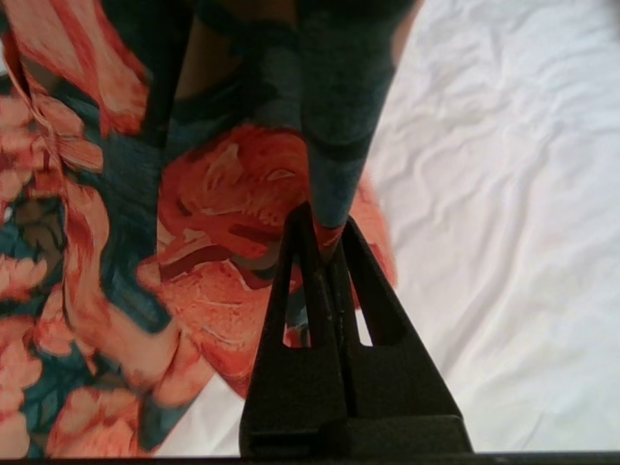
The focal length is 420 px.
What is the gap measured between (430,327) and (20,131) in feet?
1.574

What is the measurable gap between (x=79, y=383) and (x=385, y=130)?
0.428 m

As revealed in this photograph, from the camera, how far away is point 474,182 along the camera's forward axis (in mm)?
506

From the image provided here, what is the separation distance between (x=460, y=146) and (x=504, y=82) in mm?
126

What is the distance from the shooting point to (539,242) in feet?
1.625

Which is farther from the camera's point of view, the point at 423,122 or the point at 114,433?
the point at 423,122

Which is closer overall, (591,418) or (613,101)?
(591,418)

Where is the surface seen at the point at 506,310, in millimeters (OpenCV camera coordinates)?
(214, 85, 463)

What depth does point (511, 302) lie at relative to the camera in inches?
18.37

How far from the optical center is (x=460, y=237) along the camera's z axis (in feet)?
1.577

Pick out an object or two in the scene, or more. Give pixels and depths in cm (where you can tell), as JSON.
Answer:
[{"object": "shirt", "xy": [221, 213]}, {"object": "white sheet", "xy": [531, 245], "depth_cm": 49.2}]

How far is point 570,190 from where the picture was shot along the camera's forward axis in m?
0.525

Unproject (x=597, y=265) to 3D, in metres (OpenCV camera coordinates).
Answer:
(0.336, 0.038, 0.498)

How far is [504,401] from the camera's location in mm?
432

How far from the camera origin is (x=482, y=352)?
1.456 ft

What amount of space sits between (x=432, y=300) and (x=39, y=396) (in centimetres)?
39.6

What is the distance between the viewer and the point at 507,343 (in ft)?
1.481
